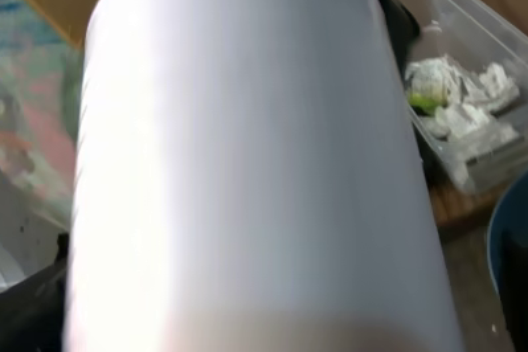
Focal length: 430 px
Of the cup at <246, 152> or the green packet at <424, 101>, which would a left-moving sweep hit last?
A. the green packet
B. the cup
B. the cup
If x runs from the photo's left edge rightward, is the cup at <246, 152>'s x minus the green packet at <424, 101>'s x negative?
A. no
B. yes
B. yes
Towing the cup at <246, 152> and the green packet at <424, 101> away from the lens together, is the cup at <246, 152> the trailing one?
A. no
B. yes
B. yes
